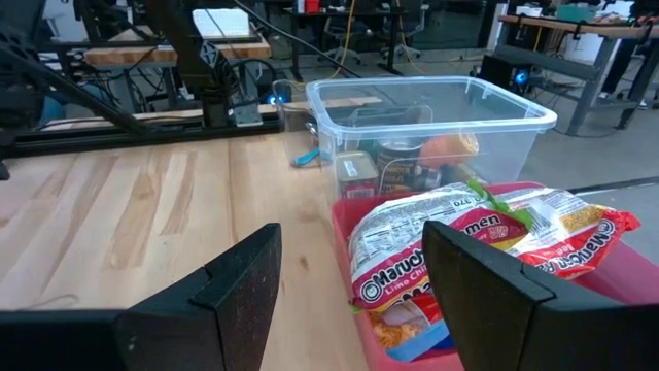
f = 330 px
Q1. Which one's further back, pixel (478,58) or pixel (580,238)?
[A] pixel (478,58)
[B] pixel (580,238)
A1. [A] pixel (478,58)

Q2. Between pixel (478,58) and pixel (580,238), how far is it?
[A] 513.8 cm
[B] 323.2 cm
A2. [A] 513.8 cm

Q3. Give the depth of pixel (160,178) relative to the camera.
[A] 52.7 cm
[B] 87.4 cm
A3. [A] 52.7 cm

Q4. Distance, pixel (160,178) to pixel (318,104)?
[A] 58.3 cm
[B] 15.8 cm
[C] 30.3 cm
A4. [C] 30.3 cm

Q5. Give me the range from the camera to pixel (84,128).
[A] 120.5 cm
[B] 65.8 cm
A5. [B] 65.8 cm

